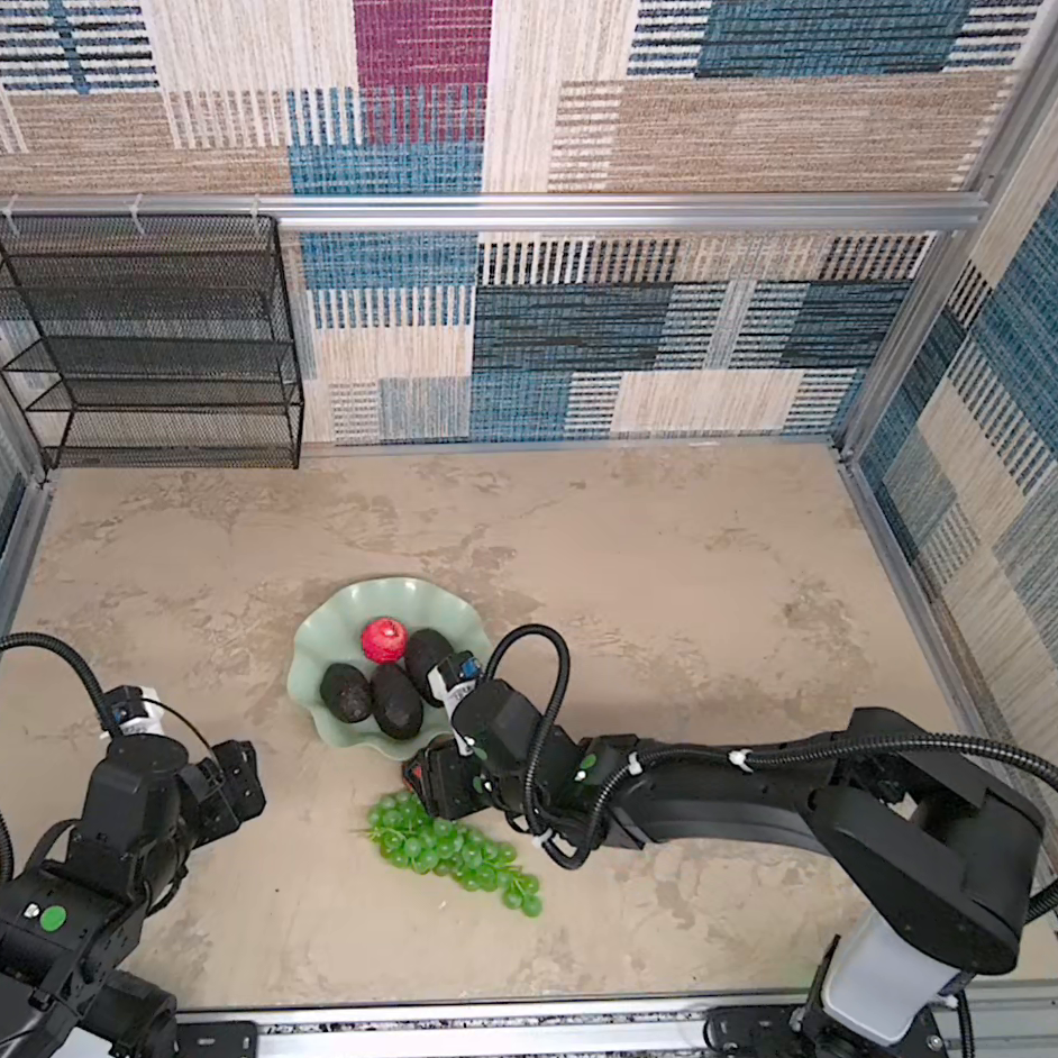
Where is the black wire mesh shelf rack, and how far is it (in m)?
(125, 340), 1.127 m
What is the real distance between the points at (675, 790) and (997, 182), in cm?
80.7
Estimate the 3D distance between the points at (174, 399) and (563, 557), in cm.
58.3
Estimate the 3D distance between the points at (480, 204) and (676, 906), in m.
0.79
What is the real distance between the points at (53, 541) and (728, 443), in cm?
97.0
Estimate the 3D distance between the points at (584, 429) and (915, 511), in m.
0.45
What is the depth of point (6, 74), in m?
0.86
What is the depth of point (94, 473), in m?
1.23
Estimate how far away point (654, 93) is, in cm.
88.5
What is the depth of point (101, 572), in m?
1.11
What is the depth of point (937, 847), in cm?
46.6
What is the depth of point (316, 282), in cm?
106.5
